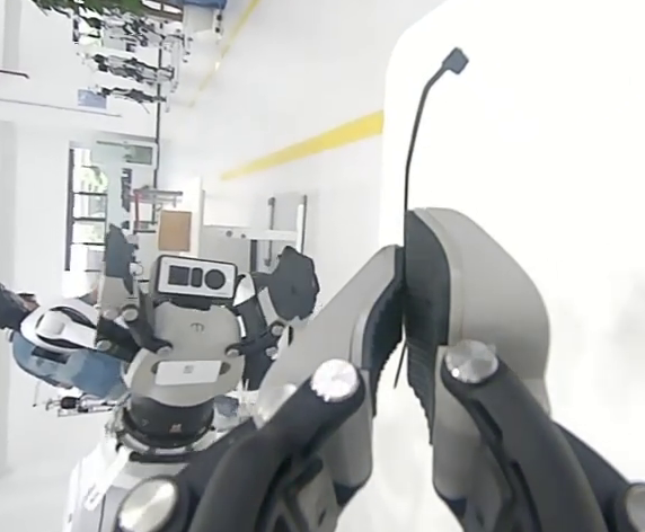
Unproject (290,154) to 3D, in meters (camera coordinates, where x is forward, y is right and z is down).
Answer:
(3.161, -0.164, -0.696)

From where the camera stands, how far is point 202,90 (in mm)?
5812

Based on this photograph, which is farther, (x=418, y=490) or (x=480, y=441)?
(x=418, y=490)

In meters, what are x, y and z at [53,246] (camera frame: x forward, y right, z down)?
(6.307, -2.973, -0.252)

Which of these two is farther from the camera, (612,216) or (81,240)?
(81,240)

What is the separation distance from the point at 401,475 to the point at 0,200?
265.30 inches

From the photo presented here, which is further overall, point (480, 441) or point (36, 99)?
point (36, 99)

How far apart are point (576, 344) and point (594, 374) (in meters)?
0.023

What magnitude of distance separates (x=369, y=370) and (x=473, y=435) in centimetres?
2.2

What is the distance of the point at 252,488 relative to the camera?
2.88 inches

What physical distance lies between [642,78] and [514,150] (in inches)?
4.52

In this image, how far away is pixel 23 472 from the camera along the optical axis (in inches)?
244.62

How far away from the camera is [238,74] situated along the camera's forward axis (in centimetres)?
446.7

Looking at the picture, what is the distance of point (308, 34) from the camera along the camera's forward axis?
114.59 inches

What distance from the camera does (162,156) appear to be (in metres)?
6.398

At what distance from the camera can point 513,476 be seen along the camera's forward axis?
7.0cm

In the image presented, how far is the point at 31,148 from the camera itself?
6.171 meters

